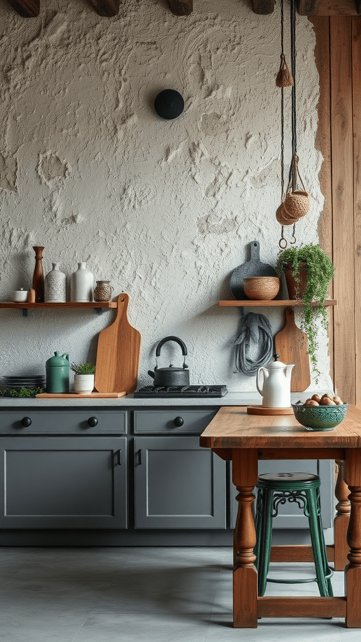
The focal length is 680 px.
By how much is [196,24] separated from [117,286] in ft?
6.39

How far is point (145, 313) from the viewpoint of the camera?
188 inches

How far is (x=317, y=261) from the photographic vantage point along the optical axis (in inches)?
172

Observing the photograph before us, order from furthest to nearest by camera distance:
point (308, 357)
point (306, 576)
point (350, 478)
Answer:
point (308, 357), point (306, 576), point (350, 478)

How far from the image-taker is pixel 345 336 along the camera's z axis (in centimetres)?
466

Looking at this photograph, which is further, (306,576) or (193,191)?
(193,191)

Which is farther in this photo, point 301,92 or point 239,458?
point 301,92

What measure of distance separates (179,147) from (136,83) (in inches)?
21.9

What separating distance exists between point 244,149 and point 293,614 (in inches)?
121

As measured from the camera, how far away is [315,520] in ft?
10.2

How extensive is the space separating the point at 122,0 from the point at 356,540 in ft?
13.1

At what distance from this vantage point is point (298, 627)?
2.90 metres

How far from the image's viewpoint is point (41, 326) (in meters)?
4.83

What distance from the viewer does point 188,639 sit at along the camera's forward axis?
2.79m

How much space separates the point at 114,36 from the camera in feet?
15.9

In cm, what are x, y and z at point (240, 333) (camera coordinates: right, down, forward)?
(42, 9, 471)

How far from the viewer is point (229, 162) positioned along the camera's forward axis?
4.75 metres

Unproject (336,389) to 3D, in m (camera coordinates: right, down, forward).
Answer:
(1.08, 0.47, 4.65)

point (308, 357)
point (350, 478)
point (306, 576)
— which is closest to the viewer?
point (350, 478)

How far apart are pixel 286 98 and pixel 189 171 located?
84 centimetres

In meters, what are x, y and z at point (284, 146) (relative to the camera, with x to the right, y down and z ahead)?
(0.72, -1.21, 4.70)

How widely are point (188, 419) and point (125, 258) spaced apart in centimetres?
130
